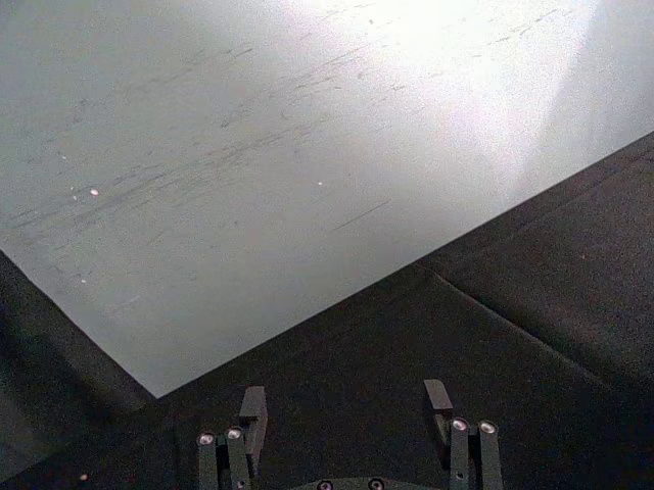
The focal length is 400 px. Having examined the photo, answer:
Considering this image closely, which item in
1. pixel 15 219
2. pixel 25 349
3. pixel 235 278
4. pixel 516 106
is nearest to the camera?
pixel 25 349

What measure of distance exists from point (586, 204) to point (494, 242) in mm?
105

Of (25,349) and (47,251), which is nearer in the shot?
(25,349)

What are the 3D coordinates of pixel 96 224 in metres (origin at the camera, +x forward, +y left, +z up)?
(0.599, 0.347, 0.022)

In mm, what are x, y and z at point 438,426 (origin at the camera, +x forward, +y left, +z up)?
(148, -41, -69)

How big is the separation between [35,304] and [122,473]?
30.3cm

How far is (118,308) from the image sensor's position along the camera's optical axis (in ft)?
2.120

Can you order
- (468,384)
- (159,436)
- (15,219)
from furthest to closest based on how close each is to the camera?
(15,219) > (159,436) > (468,384)

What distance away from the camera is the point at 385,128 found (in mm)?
703

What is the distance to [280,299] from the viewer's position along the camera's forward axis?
739 millimetres

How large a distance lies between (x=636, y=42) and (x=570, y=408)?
915 millimetres

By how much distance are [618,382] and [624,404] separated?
0.053 feet

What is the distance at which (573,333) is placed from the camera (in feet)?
0.955

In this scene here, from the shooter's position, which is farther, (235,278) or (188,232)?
(235,278)

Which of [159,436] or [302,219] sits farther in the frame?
[302,219]

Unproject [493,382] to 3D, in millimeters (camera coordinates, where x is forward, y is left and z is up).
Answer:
(284, -116, -102)

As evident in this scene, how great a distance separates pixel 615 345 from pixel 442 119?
545 mm

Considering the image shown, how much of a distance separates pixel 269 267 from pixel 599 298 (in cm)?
51.1

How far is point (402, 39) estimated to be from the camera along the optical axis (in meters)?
0.665

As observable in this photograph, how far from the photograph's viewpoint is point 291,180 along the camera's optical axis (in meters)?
0.675

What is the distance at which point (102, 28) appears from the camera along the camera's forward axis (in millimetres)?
531

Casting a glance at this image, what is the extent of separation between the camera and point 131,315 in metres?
0.657

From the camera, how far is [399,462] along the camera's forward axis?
257 mm
